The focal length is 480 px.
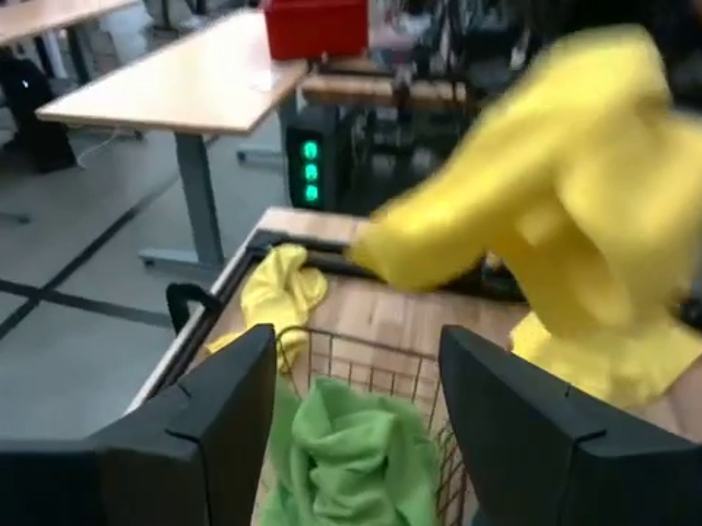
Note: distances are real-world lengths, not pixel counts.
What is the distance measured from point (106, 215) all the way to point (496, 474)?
290.0cm

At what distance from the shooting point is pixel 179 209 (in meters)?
2.649

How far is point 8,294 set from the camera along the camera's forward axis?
203.2 centimetres

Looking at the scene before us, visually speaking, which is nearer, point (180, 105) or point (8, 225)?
point (180, 105)

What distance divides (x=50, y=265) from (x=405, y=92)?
1853mm

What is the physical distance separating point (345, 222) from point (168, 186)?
226.7cm

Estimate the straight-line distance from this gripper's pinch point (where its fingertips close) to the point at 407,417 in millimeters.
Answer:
441

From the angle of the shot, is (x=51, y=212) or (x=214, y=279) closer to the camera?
(x=214, y=279)

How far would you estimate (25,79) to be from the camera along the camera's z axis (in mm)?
2829

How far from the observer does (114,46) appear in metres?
4.086

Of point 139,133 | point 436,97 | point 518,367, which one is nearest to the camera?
point 518,367

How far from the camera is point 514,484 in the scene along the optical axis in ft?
0.248

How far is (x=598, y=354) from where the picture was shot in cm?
63.9

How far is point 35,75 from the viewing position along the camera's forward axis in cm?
283.5

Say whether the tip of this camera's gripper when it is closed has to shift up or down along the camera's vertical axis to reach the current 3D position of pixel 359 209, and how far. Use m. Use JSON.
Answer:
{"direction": "up", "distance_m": 0.299}

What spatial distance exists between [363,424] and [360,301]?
0.973ft

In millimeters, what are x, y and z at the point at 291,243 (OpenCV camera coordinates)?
(-110, -36, 868)

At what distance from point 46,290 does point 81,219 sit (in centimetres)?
61.2

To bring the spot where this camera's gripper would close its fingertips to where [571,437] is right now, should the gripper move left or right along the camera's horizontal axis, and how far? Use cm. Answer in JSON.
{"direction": "right", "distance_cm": 2.5}

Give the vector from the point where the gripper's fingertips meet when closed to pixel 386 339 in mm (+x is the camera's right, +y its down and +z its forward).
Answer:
(49, 94, 595)

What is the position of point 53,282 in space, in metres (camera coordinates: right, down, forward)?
(-1.386, 0.092, 2.108)

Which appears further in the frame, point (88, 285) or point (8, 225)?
point (8, 225)

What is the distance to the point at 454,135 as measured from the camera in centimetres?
275.8

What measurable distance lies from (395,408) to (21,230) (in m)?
2.681

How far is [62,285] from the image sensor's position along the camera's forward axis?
6.860ft

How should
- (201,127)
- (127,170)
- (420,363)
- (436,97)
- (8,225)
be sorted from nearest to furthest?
(420,363) → (201,127) → (436,97) → (8,225) → (127,170)

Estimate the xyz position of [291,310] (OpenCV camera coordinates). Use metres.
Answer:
(-0.090, 0.072, 0.711)
